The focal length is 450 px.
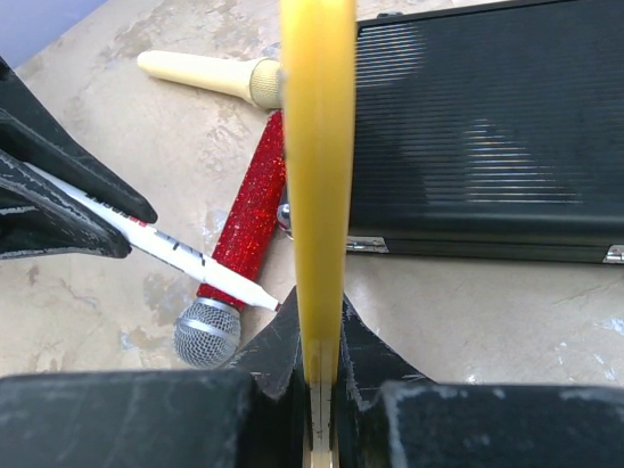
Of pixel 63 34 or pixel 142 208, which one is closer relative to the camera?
pixel 142 208

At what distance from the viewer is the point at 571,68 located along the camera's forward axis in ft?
0.982

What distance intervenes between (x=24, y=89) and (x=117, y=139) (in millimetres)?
382

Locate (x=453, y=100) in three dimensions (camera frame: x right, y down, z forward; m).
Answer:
(0.102, -0.095, 0.319)

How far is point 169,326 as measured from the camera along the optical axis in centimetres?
38.9

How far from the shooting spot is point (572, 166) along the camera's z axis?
10.52 inches

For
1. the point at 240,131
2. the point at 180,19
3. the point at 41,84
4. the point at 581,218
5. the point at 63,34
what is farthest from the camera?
the point at 63,34

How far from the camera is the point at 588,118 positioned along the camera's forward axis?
10.94 inches

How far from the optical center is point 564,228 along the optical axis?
25.8 cm

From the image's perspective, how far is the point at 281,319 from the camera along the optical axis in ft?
0.364

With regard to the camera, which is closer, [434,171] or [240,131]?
[434,171]

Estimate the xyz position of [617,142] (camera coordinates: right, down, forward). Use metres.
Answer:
(0.186, -0.055, 0.264)

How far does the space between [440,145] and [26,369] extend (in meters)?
0.419

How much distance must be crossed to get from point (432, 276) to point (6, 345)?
1.361 feet

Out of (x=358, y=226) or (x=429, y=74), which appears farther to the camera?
(x=429, y=74)

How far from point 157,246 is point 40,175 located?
0.050 m

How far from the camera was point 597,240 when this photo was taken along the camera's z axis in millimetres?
256

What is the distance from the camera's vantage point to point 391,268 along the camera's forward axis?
34.3cm

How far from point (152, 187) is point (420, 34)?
30.3 centimetres

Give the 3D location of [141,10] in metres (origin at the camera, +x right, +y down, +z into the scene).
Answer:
(-0.245, -0.322, 0.654)

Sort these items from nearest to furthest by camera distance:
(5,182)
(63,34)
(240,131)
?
(5,182) < (240,131) < (63,34)

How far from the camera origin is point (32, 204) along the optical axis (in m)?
0.172
